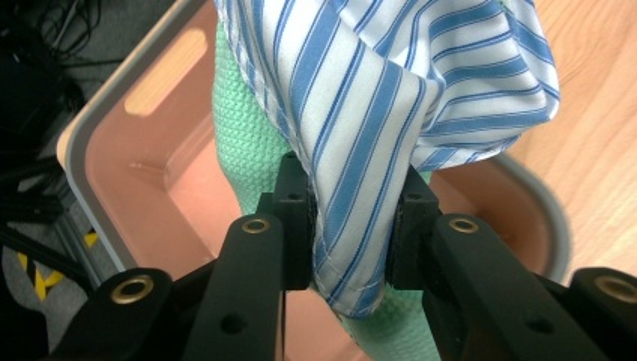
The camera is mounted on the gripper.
(1) Compute the depth of the green cloth at pixel [248, 151] in camera coordinates.
a: 4.2 centimetres b: 10.8 centimetres c: 6.7 centimetres
Solution: b
(2) So how far away from us is the surface at [364, 232] in this picture?
a: 8.2 centimetres b: 11.8 centimetres c: 17.1 centimetres d: 5.7 centimetres
Solution: a
(3) Estimate how far the green cloth at pixel [248, 151] lies from the surface at [48, 33] in the physical scene.
a: 165.8 centimetres b: 333.4 centimetres c: 82.4 centimetres d: 670.6 centimetres
Solution: a
(4) Estimate how far the surface at [104, 229] lies from the surface at [472, 200] in the physical scene.
a: 23.7 centimetres b: 15.0 centimetres c: 6.0 centimetres d: 9.5 centimetres
Solution: a
(5) Depth reading at the surface at [137, 24]?
a: 189.8 centimetres b: 119.3 centimetres c: 480.3 centimetres d: 301.9 centimetres
Solution: b
(6) Give me the depth of the surface at [344, 44].
a: 3.8 centimetres b: 7.3 centimetres c: 14.3 centimetres
Solution: b
(7) What's the camera depth reading for the surface at [104, 229]?
a: 20.1 centimetres b: 13.8 centimetres
Solution: a
(8) Can you tell me whether the surface at [233, 263] or the surface at [472, 200] is closer to the camera?
a: the surface at [472, 200] b: the surface at [233, 263]
Solution: b
